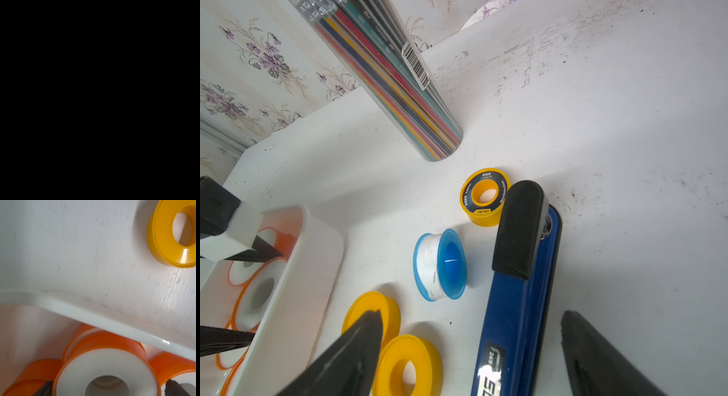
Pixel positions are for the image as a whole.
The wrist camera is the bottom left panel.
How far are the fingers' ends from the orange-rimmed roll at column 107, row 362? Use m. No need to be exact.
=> 0.02 metres.
